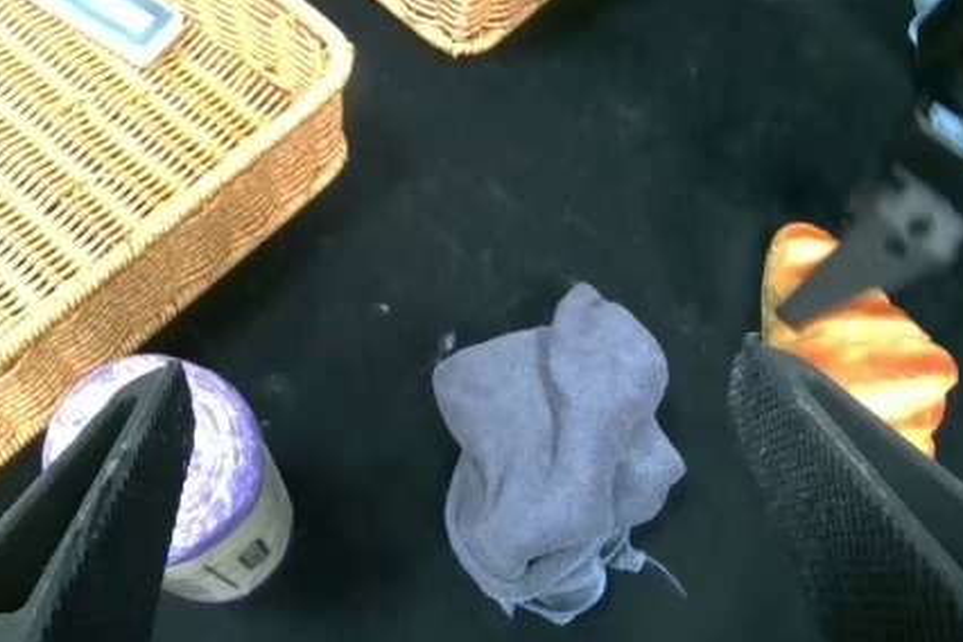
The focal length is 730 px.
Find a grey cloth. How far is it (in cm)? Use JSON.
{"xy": [564, 448], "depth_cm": 27.1}
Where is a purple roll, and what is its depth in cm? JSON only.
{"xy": [213, 484], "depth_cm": 20.3}
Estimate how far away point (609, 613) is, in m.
0.307
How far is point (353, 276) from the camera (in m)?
0.353
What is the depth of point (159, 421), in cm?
10.5
